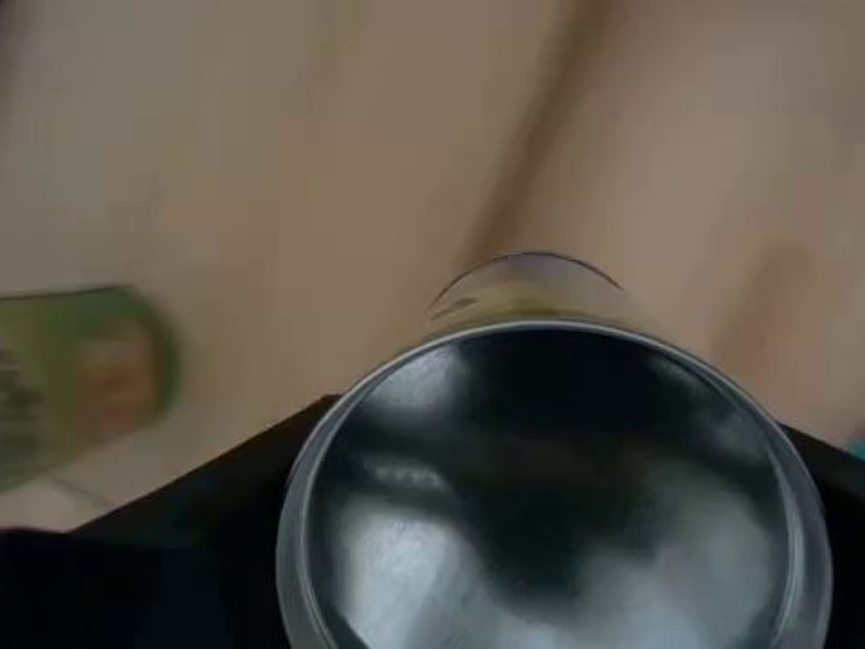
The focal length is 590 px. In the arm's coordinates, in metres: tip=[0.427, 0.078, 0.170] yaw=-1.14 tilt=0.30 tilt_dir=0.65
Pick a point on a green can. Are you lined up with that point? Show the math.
Green can: at (47, 397)
Going straight down, the gripper lands at: (530, 349)
Gap right in the image ≈ -0.142 m
Gap up in the image ≈ -0.004 m
Image right, in the arm's axes = (cos(yaw), sin(yaw)) = (cos(-1.14), sin(-1.14)) = (0.418, -0.909)
Image up, in the arm's axes = (-sin(yaw), cos(yaw)) = (0.909, 0.418)
Move = gap right × image right + gap up × image up = -0.142 × (0.418, -0.909) + (-0.004) × (0.909, 0.418) = (-0.063, 0.127) m
New position = tip + move = (0.427, 0.078) + (-0.063, 0.127) = (0.364, 0.205) m
Distance to move = √((-0.063)² + 0.127²) = 0.142 m
Lined up (within 0.02 m)? 0.142 ≥ 0.02, so no
